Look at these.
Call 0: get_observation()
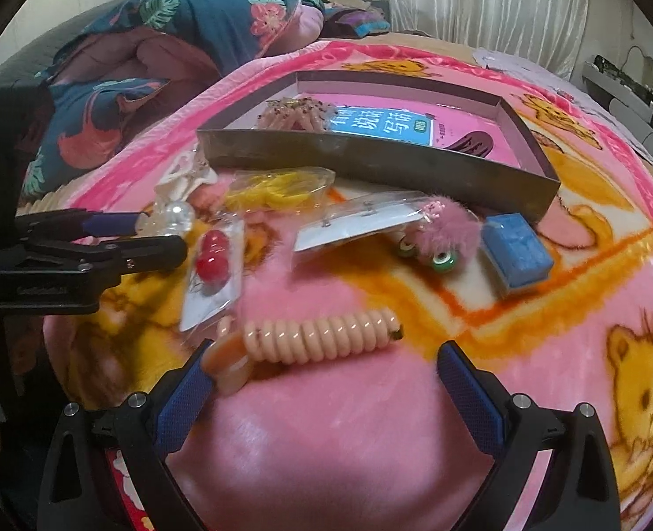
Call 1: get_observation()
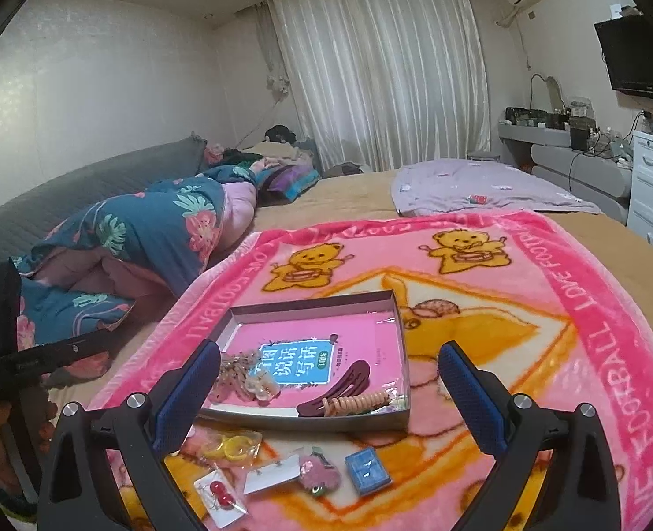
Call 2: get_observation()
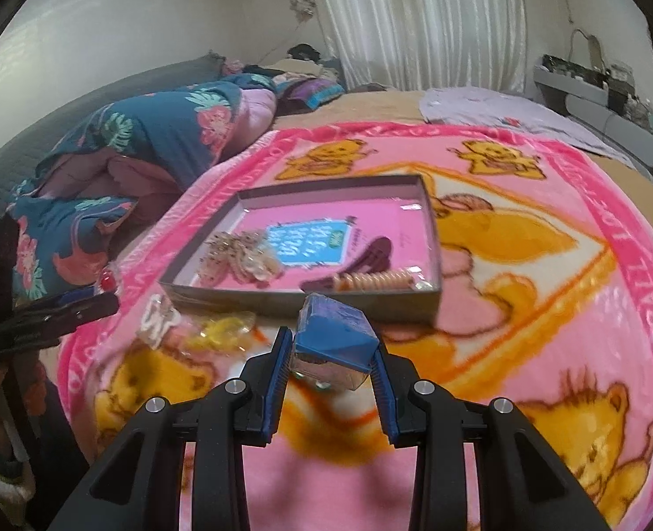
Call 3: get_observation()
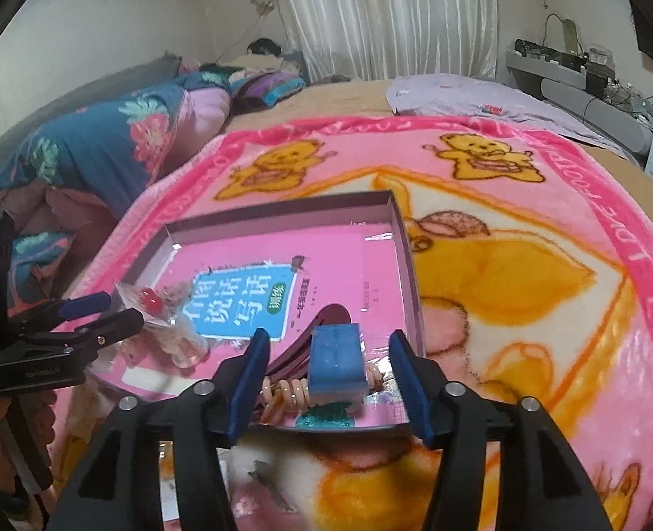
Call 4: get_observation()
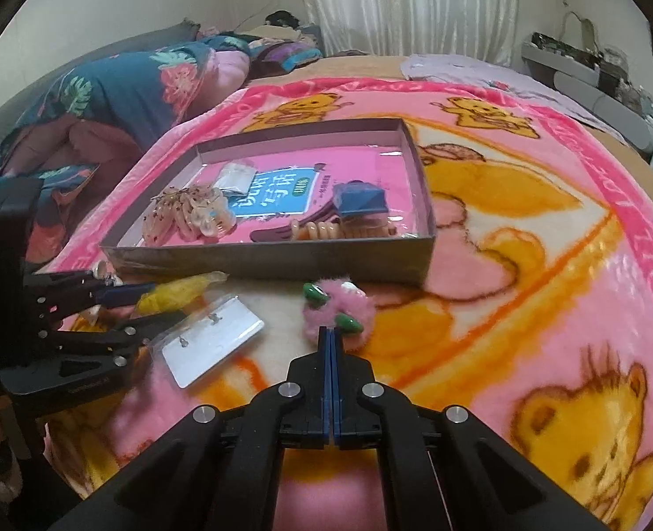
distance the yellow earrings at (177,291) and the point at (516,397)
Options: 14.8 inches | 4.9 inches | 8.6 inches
8.6 inches

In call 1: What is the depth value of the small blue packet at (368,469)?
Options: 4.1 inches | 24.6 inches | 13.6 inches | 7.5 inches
7.5 inches

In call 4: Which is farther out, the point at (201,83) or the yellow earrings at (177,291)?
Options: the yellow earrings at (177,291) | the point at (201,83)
the point at (201,83)

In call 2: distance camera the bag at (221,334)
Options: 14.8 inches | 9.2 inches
9.2 inches

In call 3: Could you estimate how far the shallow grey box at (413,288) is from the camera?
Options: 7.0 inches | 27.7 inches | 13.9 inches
7.0 inches

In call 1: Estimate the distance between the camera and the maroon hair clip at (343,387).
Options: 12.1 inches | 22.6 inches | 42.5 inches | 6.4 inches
12.1 inches

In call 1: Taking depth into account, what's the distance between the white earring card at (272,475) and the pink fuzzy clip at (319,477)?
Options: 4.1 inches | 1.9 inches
1.9 inches

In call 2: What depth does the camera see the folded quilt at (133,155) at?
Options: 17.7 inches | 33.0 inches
17.7 inches

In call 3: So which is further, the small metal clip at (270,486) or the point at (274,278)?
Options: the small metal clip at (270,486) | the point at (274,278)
the point at (274,278)

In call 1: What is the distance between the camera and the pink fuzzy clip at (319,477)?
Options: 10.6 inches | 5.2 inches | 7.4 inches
7.4 inches

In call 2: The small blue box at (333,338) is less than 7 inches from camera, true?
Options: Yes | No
Yes

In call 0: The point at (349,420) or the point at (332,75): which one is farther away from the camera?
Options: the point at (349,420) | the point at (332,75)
the point at (332,75)

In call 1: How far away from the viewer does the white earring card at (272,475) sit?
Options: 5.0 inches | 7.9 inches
7.9 inches

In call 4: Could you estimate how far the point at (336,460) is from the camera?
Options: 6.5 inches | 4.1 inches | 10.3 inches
4.1 inches

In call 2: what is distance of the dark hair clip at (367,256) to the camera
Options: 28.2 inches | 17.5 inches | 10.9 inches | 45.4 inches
10.9 inches

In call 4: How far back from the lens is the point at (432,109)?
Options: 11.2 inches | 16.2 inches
16.2 inches

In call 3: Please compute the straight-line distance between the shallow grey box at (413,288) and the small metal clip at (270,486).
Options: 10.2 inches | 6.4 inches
6.4 inches

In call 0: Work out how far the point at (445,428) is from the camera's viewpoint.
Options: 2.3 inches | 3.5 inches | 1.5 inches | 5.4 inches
3.5 inches

